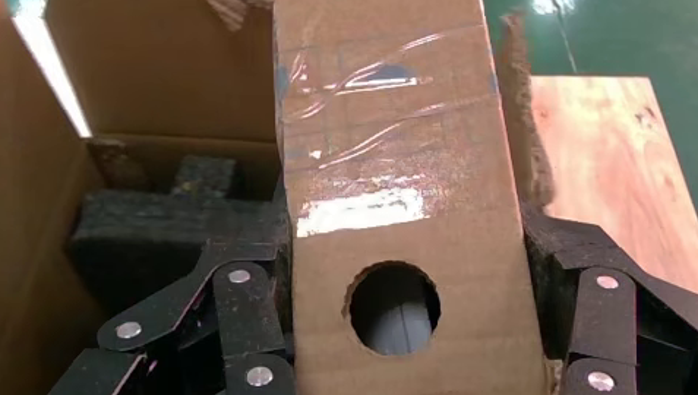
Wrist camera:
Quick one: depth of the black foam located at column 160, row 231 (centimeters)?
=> 42.8 cm.
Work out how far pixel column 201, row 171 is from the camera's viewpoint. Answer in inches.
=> 18.0 in.
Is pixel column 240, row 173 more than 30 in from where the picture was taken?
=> Nope.
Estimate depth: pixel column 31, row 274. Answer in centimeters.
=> 40.4 cm.
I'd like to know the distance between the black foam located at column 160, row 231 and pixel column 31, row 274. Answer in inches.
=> 3.2 in.
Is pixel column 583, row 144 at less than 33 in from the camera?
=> Nope.
